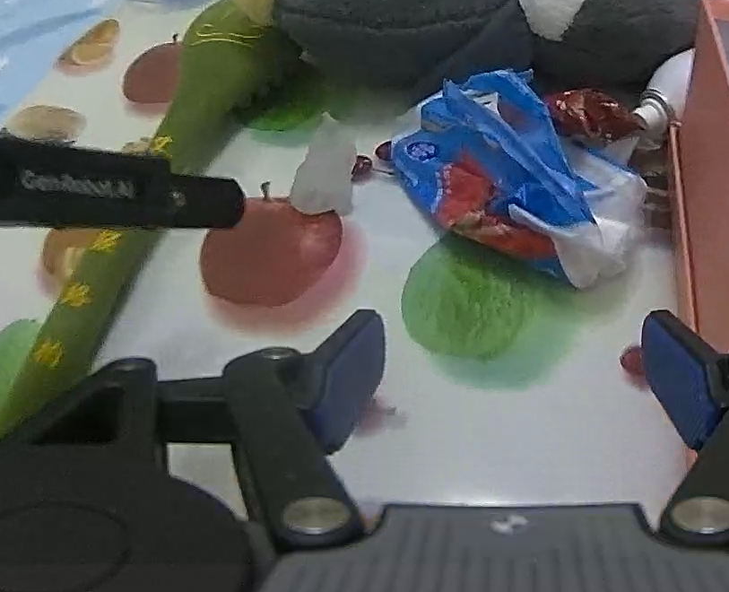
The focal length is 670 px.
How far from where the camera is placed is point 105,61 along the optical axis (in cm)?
53.8

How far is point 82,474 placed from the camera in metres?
0.068

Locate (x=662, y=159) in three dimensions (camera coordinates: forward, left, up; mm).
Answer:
(384, -187, 84)

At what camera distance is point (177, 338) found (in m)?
0.351

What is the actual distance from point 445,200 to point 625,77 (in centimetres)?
14.8

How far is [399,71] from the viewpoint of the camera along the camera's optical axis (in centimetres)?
40.8

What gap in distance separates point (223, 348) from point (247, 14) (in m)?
0.224

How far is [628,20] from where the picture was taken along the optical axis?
0.352 meters

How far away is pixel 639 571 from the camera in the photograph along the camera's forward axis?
2.00 inches

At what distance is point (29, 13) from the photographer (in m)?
0.630

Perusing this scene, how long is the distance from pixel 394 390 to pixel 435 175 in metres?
0.130

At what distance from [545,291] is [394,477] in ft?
0.412

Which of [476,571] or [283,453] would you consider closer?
[476,571]

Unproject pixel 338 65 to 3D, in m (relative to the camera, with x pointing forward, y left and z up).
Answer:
(0.411, 0.020, 0.146)

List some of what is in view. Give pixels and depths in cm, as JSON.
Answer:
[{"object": "pink box", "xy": [718, 149], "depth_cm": 25.1}, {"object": "crumpled blue plastic bag", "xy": [512, 185], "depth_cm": 33.1}, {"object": "long green plush stick", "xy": [102, 268], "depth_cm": 35.1}]

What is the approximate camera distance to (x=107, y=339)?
1.164 feet

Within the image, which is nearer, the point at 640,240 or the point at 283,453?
the point at 283,453

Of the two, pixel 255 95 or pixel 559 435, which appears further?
pixel 255 95
